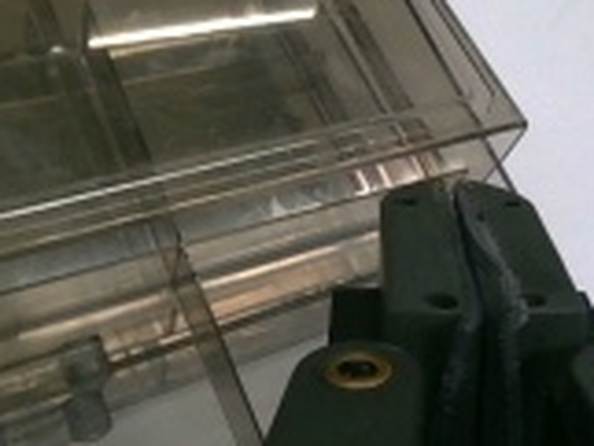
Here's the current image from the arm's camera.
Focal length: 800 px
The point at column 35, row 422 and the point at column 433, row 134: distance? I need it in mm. They're about 125 mm apart.
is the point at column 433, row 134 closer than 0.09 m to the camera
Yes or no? No
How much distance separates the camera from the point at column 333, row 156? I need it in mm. About 163 mm.
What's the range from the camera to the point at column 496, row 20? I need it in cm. Looks like 34.6 cm.
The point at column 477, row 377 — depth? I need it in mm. It's about 86 mm away.
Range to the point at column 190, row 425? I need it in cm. It's roughly 22.9 cm from the lens.
